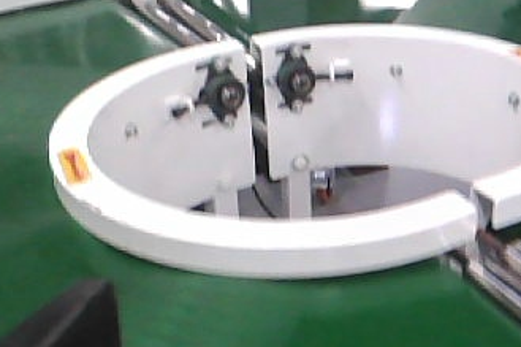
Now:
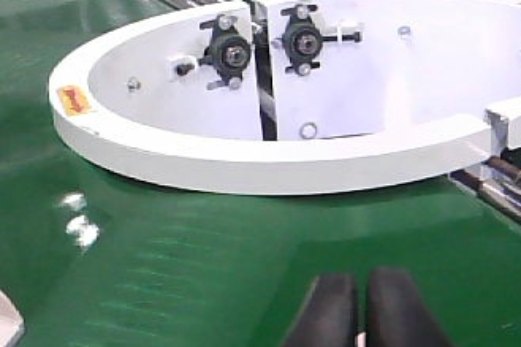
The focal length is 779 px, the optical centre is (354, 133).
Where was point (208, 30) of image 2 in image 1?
[203, 72]
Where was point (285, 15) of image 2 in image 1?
[279, 54]
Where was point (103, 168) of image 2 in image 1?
[103, 242]
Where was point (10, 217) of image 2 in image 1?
[16, 295]
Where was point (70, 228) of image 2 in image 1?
hidden
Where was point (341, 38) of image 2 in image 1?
[333, 76]
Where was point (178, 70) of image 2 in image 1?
[174, 112]
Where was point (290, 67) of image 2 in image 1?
[284, 103]
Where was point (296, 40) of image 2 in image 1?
[290, 79]
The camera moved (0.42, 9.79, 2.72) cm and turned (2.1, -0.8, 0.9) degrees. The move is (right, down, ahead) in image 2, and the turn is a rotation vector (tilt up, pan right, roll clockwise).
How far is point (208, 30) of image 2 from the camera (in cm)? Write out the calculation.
In image 1: (203, 72)
Lens distortion: small
With the camera's turn undone = (203, 72) rotated by (-2.1, 0.8, -0.9) degrees = (214, 103)
Disparity in y = 103 - 30 = 73 px
Pixels from centre = 103 - 133 = -30 px
Depth = (focal length * move down - pixels from centre * move ahead) / disparity = (779 * 9.79 - (-30) * 2.72) / 73 = (7626.41 - (-81.6)) / 73 = 7708.01 / 73 = 105.6 cm
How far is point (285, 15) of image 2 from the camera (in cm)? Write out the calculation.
In image 1: (279, 54)
Lens distortion: small
With the camera's turn undone = (279, 54) rotated by (-2.1, 0.8, -0.9) degrees = (289, 84)
Disparity in y = 84 - 15 = 69 px
Pixels from centre = 84 - 133 = -49 px
Depth = (focal length * move down - pixels from centre * move ahead) / disparity = (779 * 9.79 - (-49) * 2.72) / 69 = (7626.41 - (-133.28)) / 69 = 7759.69 / 69 = 112.5 cm
